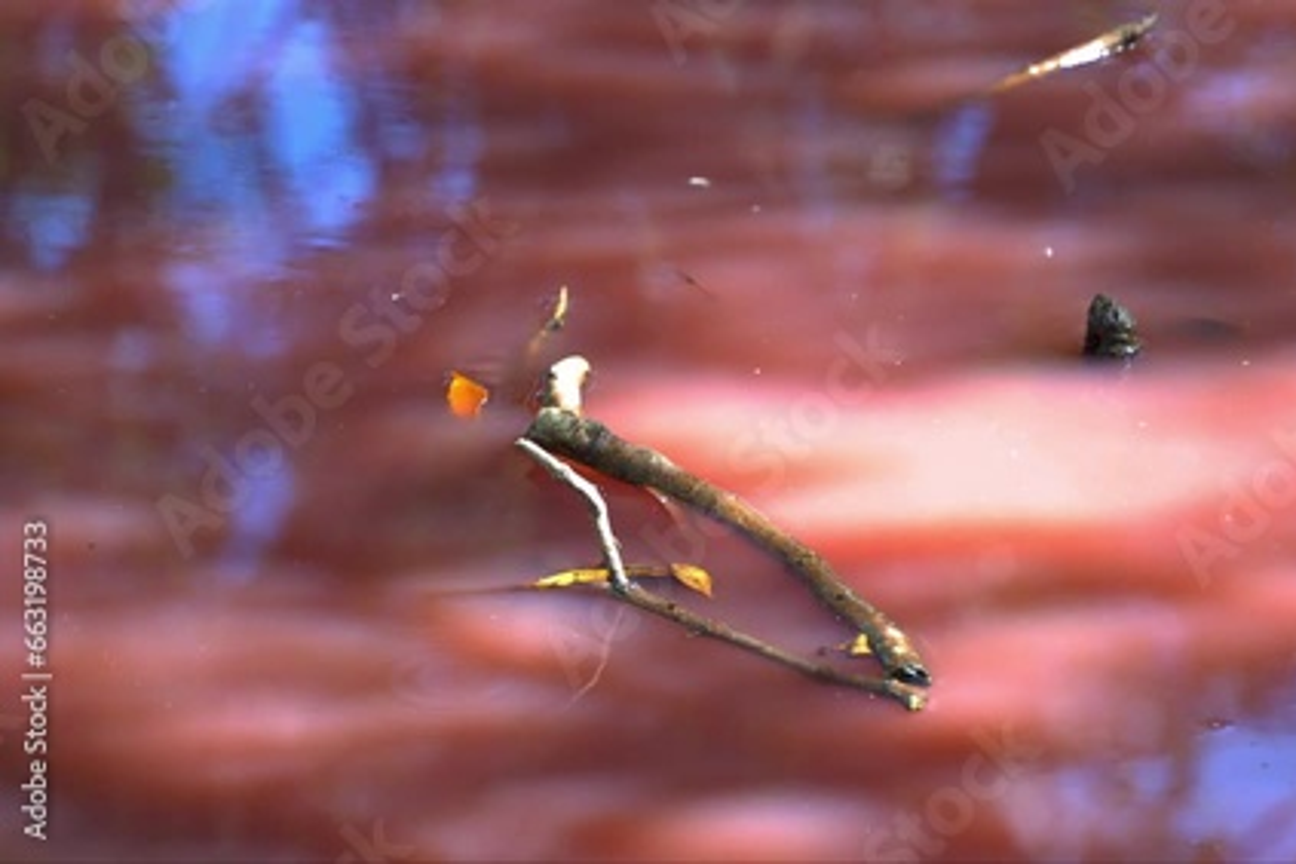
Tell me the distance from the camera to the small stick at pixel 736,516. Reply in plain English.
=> The small stick at pixel 736,516 has a depth from the camera of 958mm.
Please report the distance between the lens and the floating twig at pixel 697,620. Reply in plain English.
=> The range from the camera to the floating twig at pixel 697,620 is 929mm.
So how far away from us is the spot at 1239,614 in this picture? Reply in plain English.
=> The depth at the spot at 1239,614 is 930mm.
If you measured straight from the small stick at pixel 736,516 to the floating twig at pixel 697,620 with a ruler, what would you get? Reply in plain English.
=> Measured point to point, the small stick at pixel 736,516 and the floating twig at pixel 697,620 are 51mm apart.
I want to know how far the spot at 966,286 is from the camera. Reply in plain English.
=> From the viewpoint of this photo, the spot at 966,286 is 1047mm away.
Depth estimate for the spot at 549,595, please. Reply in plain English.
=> The camera is separated from the spot at 549,595 by 936mm.
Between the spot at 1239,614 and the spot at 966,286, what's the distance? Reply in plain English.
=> The straight-line distance between the spot at 1239,614 and the spot at 966,286 is 201mm.
